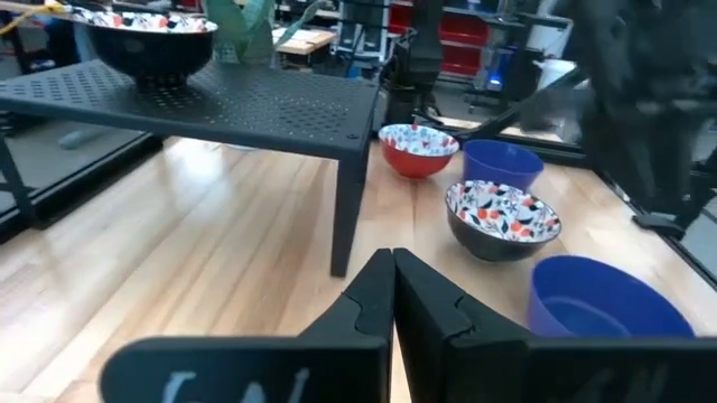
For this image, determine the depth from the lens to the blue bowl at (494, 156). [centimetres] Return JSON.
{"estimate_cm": 56}
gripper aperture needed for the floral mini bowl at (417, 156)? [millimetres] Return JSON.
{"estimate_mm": 111}
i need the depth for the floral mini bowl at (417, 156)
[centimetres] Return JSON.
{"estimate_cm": 48}
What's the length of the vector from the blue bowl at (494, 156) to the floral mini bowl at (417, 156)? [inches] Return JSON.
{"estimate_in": 6}
